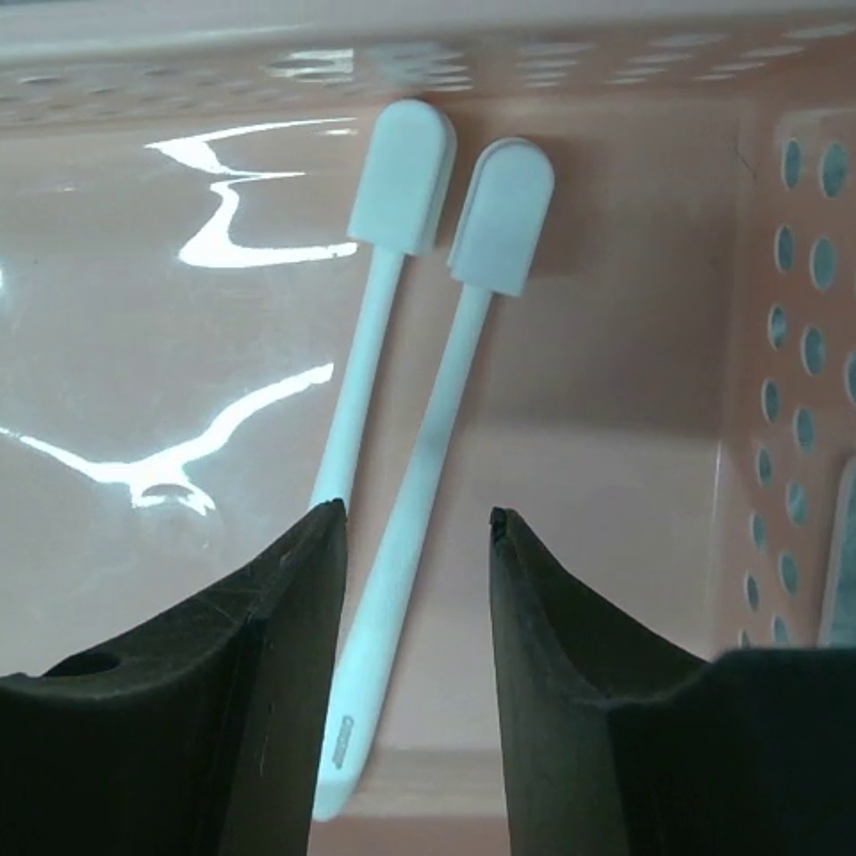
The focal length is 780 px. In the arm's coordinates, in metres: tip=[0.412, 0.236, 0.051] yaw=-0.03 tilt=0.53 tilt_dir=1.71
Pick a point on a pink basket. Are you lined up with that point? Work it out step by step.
Pink basket: at (22, 268)
Spot straight below the gripper: (433, 456)
Error right in the picture: about -0.091 m
Error up in the picture: about 0.042 m
Picture right, in the arm's axes = (cos(yaw), sin(yaw)) = (cos(-0.03), sin(-0.03)) = (1.000, -0.030)
Picture up, in the arm's axes = (-sin(yaw), cos(yaw)) = (0.030, 1.000)
Move = error right * picture right + error up * picture up = -0.091 * (1.000, -0.030) + 0.042 * (0.030, 1.000) = (-0.090, 0.045) m
Target = tip + move = (0.412, 0.236) + (-0.090, 0.045) = (0.322, 0.281) m
Length of the move = sqrt((-0.090)^2 + 0.045^2) = 0.101 m
Lined up (within 0.02 m)? 0.101 >= 0.02, so no
